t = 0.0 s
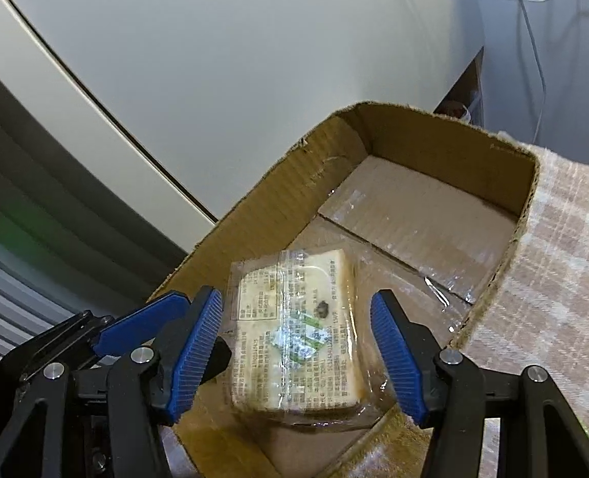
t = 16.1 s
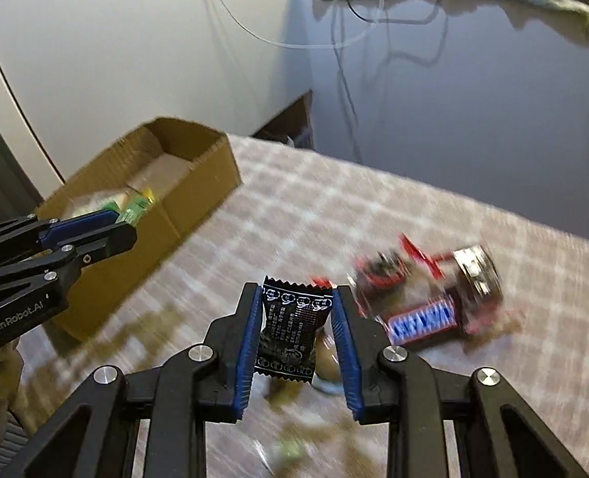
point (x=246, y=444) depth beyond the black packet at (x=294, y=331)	5.4 centimetres
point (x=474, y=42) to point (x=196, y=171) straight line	56.7 centimetres
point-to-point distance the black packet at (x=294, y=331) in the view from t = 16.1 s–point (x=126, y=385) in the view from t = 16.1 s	7.3 centimetres
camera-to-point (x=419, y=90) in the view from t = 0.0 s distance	41.5 centimetres
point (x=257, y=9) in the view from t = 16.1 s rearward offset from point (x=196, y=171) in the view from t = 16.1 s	23.0 centimetres
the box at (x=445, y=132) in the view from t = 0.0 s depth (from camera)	19.6 centimetres
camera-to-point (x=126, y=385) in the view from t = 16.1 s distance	7.1 centimetres
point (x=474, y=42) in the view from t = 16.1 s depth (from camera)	45.0 centimetres
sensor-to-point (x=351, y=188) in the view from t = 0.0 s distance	27.1 centimetres
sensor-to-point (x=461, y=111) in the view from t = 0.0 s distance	57.1 centimetres
